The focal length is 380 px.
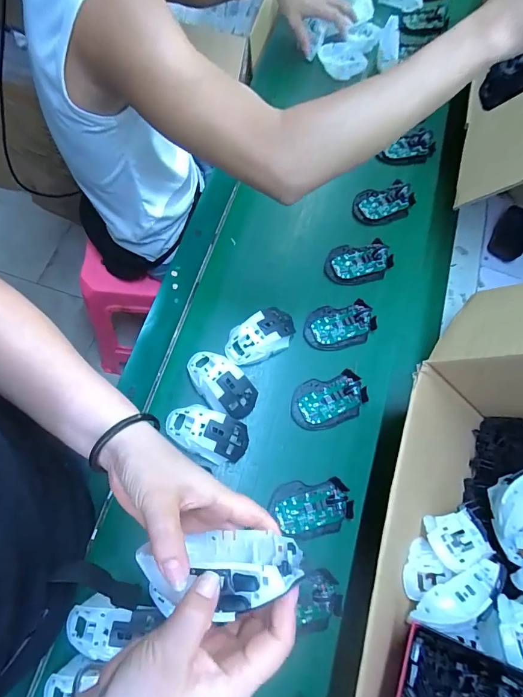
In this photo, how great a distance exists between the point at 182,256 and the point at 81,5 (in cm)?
31.6

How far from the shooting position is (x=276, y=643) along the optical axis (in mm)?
216

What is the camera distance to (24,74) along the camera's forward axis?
0.934 m

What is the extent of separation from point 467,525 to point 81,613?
0.459 meters

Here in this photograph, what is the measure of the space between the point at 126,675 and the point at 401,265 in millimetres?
684

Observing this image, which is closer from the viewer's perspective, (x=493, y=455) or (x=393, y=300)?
(x=493, y=455)

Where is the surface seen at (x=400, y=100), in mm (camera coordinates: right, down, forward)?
(137, -251, 428)

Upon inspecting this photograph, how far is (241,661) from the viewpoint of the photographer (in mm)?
209

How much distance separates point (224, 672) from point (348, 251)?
0.623 m

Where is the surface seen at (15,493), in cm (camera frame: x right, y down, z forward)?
(-16.6, 9.7, 22.9)

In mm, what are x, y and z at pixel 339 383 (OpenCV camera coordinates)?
(111, 56, 581)

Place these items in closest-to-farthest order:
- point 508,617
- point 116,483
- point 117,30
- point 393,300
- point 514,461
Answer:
point 116,483
point 508,617
point 117,30
point 514,461
point 393,300

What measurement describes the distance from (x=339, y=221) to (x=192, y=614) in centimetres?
66.6

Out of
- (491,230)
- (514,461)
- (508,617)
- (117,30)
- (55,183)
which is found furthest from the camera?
(55,183)

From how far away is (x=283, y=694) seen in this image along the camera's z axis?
425 millimetres

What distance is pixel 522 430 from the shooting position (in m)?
0.543

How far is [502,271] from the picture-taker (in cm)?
73.7

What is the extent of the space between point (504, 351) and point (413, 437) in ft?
0.639

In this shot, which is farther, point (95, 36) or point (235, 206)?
point (235, 206)

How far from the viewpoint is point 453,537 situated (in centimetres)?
43.5

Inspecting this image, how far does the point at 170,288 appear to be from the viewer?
0.611 meters

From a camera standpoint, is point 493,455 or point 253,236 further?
point 253,236

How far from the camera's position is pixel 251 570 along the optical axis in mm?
219
